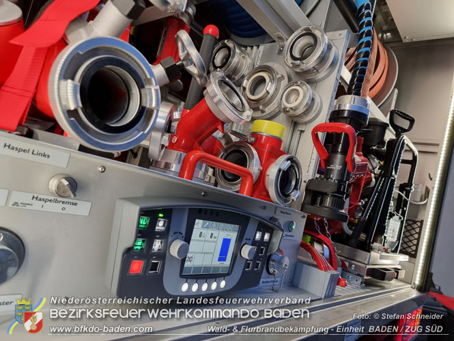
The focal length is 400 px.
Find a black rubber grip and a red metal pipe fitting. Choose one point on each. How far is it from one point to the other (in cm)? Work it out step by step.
Black rubber grip: at (206, 59), depth ≈ 87.8 cm
Red metal pipe fitting: at (210, 114), depth ≈ 81.3 cm
Offset in the image plane ≈ 13.1 cm
Depth offset = 87.8 - 81.3 = 6.5 cm
Straight-line distance = √(offset in the image plane² + depth offset²) = √(13.1² + 6.5²) = 14.6 cm
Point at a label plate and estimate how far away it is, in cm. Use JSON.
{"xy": [48, 203], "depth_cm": 53.3}
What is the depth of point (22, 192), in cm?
51.3
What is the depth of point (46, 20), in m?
0.55
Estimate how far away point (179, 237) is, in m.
0.63
